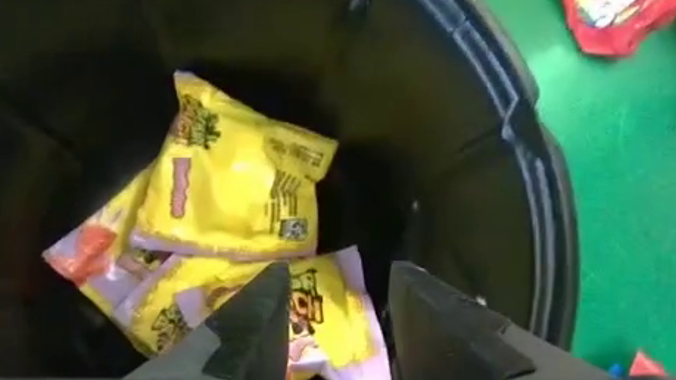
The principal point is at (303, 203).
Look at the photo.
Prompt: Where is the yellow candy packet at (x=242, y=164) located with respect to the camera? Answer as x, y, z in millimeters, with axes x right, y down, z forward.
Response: (-25, -16, 196)

